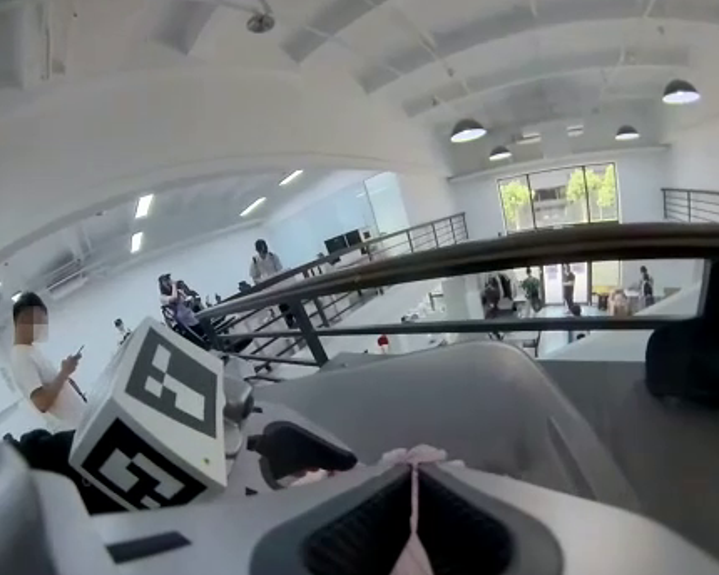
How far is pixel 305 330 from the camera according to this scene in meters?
1.17

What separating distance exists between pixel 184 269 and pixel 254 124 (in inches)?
182.23

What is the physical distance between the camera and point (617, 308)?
4573 millimetres

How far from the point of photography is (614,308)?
4.64m

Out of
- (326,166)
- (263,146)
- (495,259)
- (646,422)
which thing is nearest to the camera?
(646,422)

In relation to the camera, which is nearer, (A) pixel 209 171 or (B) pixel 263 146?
(A) pixel 209 171

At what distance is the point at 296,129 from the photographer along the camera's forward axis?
308.2cm

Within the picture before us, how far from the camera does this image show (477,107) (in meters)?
4.56

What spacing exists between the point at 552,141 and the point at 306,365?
678.2 cm

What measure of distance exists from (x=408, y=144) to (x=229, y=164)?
3.76 metres

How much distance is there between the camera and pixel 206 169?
7.522 ft

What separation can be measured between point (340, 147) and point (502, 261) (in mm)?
3696

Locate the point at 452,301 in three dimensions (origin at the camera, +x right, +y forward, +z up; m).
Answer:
(2.802, 7.352, -0.384)

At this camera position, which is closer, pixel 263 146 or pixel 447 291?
pixel 263 146

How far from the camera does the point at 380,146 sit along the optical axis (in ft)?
14.09

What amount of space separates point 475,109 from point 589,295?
5.94m

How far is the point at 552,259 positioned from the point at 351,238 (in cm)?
439.9

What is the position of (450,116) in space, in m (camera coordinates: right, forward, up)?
(1.781, 4.941, 3.834)

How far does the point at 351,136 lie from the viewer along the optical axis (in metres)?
3.80

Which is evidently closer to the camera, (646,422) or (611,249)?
(646,422)

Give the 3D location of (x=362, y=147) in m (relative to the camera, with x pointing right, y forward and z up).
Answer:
(-0.026, 3.958, 2.231)

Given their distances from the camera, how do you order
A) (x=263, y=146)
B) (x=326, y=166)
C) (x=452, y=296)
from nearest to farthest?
(x=263, y=146) → (x=326, y=166) → (x=452, y=296)

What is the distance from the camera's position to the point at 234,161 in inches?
98.84
